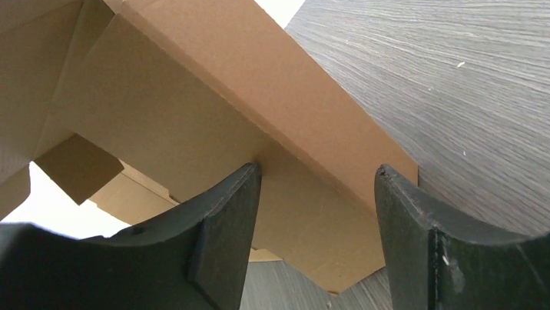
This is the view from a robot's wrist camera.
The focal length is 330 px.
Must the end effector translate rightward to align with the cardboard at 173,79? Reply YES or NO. NO
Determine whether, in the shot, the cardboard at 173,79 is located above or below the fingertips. above
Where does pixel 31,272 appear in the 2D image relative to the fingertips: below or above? below
